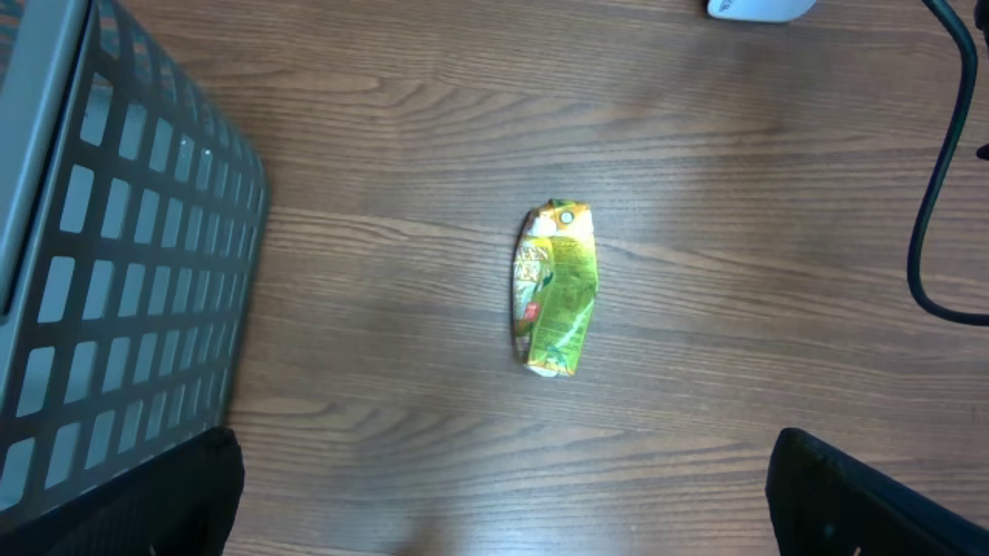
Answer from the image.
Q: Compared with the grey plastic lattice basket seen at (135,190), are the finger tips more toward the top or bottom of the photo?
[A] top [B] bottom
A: B
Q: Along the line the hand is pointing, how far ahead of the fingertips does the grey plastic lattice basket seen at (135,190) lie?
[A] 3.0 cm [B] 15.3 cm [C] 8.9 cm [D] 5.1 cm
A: B
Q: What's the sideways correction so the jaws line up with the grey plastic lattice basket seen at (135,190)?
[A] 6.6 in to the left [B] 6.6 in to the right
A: A
